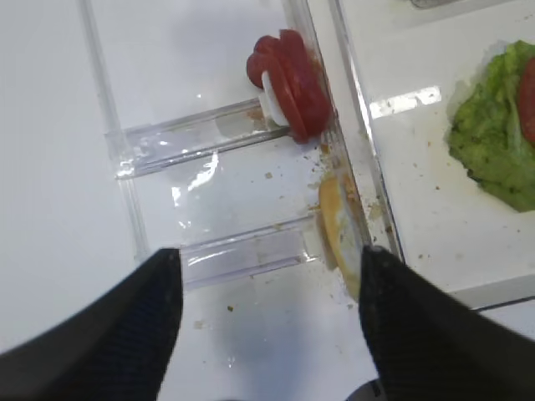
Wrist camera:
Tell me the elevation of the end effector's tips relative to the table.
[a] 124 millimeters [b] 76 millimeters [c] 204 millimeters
c
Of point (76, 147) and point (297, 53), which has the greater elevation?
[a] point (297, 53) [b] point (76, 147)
a
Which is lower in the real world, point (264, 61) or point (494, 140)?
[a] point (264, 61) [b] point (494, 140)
b
